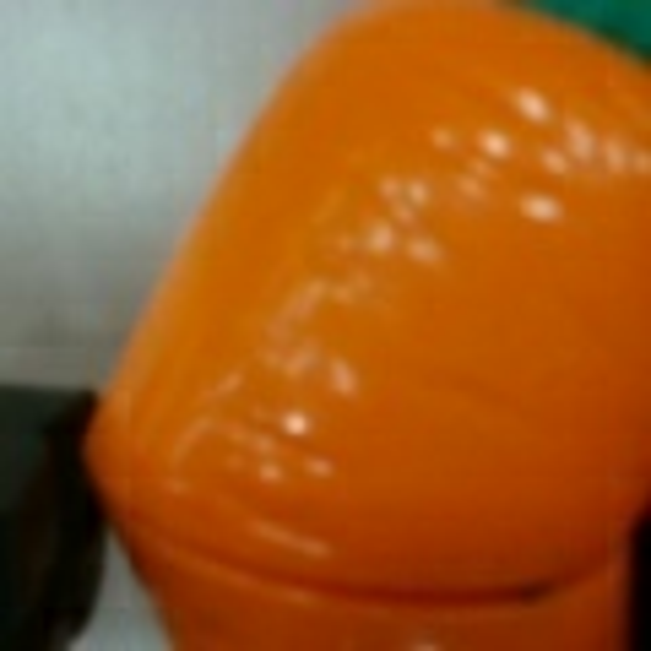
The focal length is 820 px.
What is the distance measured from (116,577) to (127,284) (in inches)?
1.20

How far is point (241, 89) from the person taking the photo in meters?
0.070

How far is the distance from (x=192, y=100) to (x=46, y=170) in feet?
0.044

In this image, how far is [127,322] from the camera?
0.071 metres

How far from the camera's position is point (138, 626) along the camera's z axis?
82 millimetres

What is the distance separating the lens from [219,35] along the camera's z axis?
2.75 inches

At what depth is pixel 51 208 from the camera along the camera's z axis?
6.9 cm

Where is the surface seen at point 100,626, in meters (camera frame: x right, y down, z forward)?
(-0.025, 0.027, 0.082)

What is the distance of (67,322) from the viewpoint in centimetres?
7.1

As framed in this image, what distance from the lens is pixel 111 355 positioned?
0.072 m

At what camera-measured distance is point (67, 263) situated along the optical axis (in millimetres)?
70

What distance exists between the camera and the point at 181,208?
2.74 inches

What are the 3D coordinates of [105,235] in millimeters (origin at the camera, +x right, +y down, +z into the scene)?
(-21, -10, 70)

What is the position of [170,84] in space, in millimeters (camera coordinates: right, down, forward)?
(-15, -22, 69)
